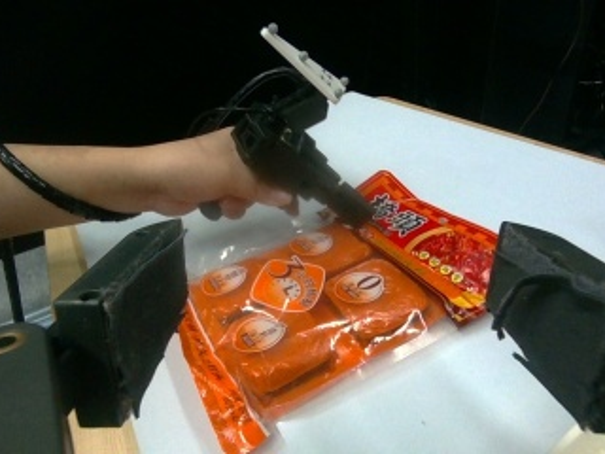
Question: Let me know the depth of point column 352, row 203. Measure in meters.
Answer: About 0.357 m

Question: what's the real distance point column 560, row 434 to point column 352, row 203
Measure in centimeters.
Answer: About 21.2 cm

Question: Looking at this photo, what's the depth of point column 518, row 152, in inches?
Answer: About 19.0 in

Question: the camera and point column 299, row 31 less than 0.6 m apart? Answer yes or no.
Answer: No

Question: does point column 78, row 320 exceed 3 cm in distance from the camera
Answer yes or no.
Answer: Yes

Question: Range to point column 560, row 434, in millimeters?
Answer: About 221 mm

